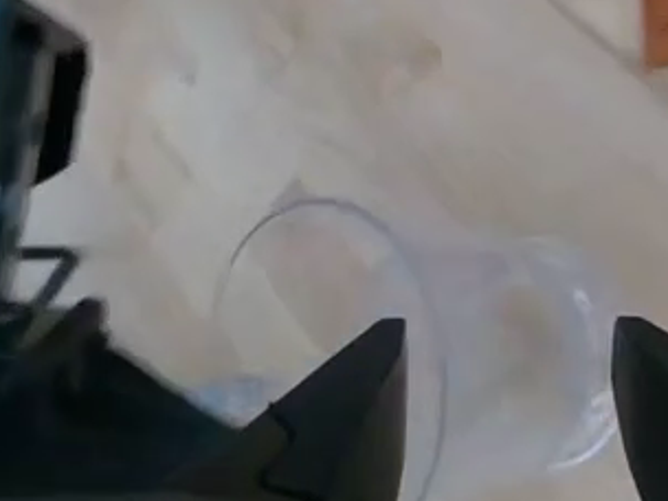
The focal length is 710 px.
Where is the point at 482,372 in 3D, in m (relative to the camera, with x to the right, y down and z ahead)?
(0.060, 0.049, 0.282)

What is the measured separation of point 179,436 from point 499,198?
19.0 centimetres

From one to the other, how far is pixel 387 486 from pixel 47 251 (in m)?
0.414

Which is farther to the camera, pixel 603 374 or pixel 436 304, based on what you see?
pixel 436 304

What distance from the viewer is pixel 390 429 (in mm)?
87

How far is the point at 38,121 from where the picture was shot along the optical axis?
130 mm

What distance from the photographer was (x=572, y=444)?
0.887ft

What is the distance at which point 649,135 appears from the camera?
26.0 cm

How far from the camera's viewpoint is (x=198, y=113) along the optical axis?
1.309 feet

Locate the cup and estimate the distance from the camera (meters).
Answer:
(486, 357), 0.283 meters

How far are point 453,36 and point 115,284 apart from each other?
0.799ft

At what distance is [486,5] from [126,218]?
240 millimetres

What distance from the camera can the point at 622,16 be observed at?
26.7 centimetres

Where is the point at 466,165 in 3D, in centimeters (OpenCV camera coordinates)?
(5.8, -3.7, 30.5)

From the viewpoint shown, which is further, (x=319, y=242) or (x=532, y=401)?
(x=319, y=242)

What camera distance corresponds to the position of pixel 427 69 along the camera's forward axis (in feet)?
1.043

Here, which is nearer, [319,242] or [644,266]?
[644,266]

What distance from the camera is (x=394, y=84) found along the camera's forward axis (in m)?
0.328
